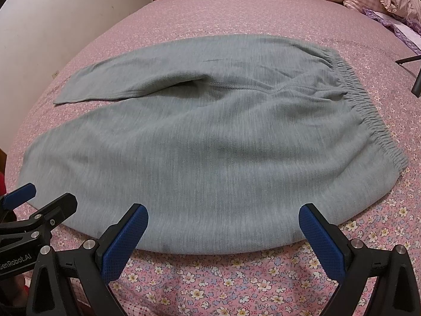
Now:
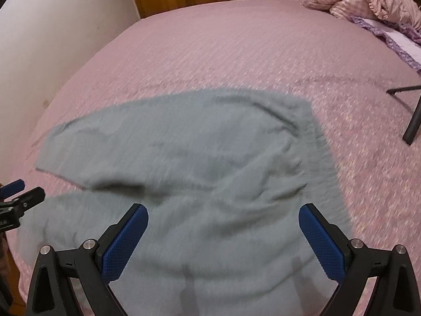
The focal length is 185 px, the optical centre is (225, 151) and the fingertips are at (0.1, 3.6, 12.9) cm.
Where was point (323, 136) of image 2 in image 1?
[351, 71]
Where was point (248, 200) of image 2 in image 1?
[306, 94]
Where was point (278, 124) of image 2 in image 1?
[316, 58]
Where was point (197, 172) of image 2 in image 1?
[257, 76]
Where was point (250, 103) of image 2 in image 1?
[290, 44]
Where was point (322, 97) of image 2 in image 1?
[344, 52]
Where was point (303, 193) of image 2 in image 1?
[346, 98]
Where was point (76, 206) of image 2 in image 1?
[110, 117]
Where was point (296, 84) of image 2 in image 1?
[323, 41]
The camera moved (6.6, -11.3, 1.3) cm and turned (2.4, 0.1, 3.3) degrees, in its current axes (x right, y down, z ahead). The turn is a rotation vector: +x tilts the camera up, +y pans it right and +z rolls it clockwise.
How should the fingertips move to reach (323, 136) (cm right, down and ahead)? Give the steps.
Same point in image 1: (351, 71)
Lens distortion: too large to triangulate
Depth ≈ 22.1 cm
Right of the camera ≈ 13.1 cm
Down from the camera ≈ -1.9 cm
From the fingertips = (right, down, depth) - fingertips = (13.1, -1.9, 22.1) - (0.1, 3.6, 12.9) = (13.0, -5.5, 9.2) cm
Would closing now pinch that exact spot? no
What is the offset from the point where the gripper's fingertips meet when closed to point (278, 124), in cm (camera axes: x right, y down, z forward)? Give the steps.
Same point in image 1: (316, 58)
Lens distortion: too large to triangulate
Depth ≈ 24.3 cm
Right of the camera ≈ 7.3 cm
Down from the camera ≈ -3.6 cm
From the fingertips = (right, down, depth) - fingertips = (7.3, -3.6, 24.3) - (0.1, 3.6, 12.9) = (7.2, -7.2, 11.4) cm
Would closing now pinch that exact spot? no
